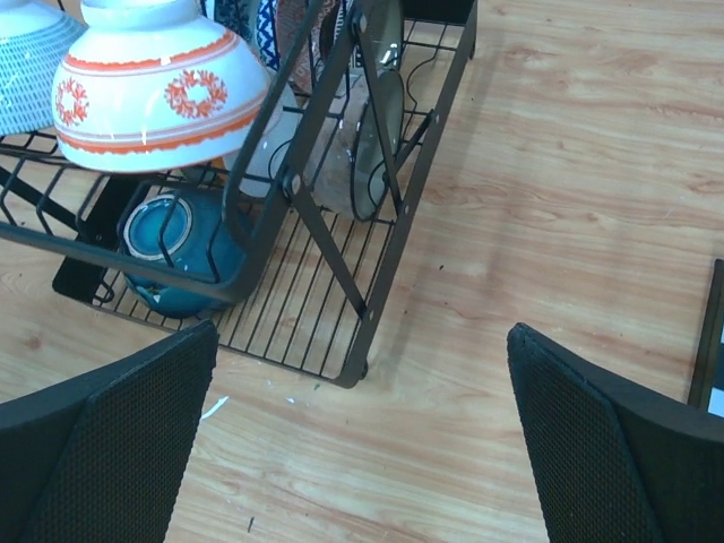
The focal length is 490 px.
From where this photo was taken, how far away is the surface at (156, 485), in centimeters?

about 11.3 centimeters

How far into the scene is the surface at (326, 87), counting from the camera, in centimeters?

about 22.7 centimeters

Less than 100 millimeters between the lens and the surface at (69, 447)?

yes

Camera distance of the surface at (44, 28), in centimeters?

about 26.2 centimeters

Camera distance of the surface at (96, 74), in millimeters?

about 213 millimeters

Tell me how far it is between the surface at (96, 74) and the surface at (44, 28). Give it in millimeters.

about 86 millimeters

